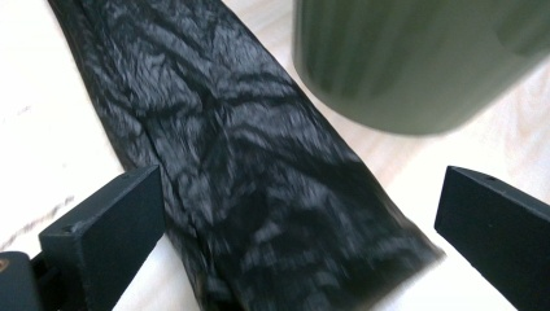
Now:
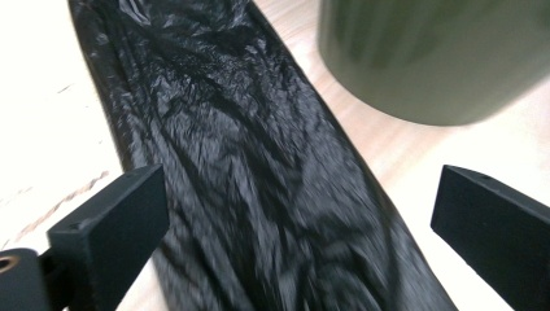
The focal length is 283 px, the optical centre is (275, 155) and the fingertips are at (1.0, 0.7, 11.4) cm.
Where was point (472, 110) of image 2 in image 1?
[446, 119]
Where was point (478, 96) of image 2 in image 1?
[450, 106]
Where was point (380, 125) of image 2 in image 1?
[358, 137]
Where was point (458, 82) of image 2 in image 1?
[431, 93]
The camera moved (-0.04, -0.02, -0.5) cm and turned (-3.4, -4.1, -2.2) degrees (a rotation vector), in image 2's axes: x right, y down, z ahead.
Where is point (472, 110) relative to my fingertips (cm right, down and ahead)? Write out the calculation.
In image 1: (446, 119)
Lens distortion: small
With the camera's turn undone = (446, 119) rotated by (3.4, 4.1, 2.2) degrees = (478, 107)
Disparity in x = 478 - 472 = 6 px, too small to triangulate
Estimated depth ≈ 17.6 cm
Right of the camera = (x - centre x) × depth / focal length = (472 - 275) × 17.6 / 283 = 12.3 cm
Down from the camera = (y - centre y) × depth / focal length = (110 - 155) × 17.6 / 283 = -2.8 cm
Offset = (right, down, depth) - fingertips = (12.3, -2.8, 17.6) - (1.0, 0.7, 11.4) = (11.3, -3.5, 6.2) cm
Between the fingers? no
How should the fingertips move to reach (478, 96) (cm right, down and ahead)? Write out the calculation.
In image 1: (450, 106)
Lens distortion: small
With the camera's turn undone = (450, 106) rotated by (3.4, 4.1, 2.2) degrees = (484, 93)
Disparity in x = 484 - 478 = 6 px, too small to triangulate
Estimated depth ≈ 16.2 cm
Right of the camera ≈ 11.8 cm
Down from the camera ≈ -3.4 cm
Offset = (right, down, depth) - fingertips = (11.8, -3.4, 16.2) - (1.0, 0.7, 11.4) = (10.8, -4.1, 4.8) cm
Between the fingers? no
